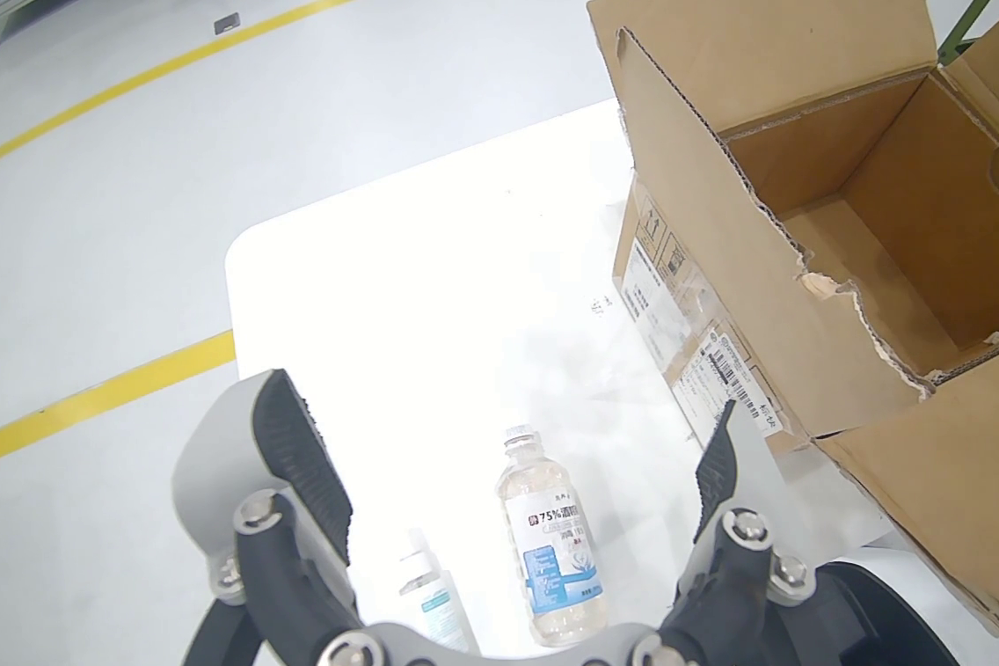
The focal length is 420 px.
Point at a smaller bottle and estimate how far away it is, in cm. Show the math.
Position in the image: (436, 613)
Opposite edges: (406, 605), (454, 587)
Apparent size = √((454 - 406)² + (605 - 587)²) = 51 px
True size ≈ 4.3 cm
Depth = focal length · true size / apparent size = 420 · 4.3 / 51 = 35.4 cm
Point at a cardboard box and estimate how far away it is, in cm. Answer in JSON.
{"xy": [847, 210], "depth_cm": 46.4}
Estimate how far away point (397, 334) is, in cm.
47.3
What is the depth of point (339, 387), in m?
0.457
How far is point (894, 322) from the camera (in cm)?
42.0
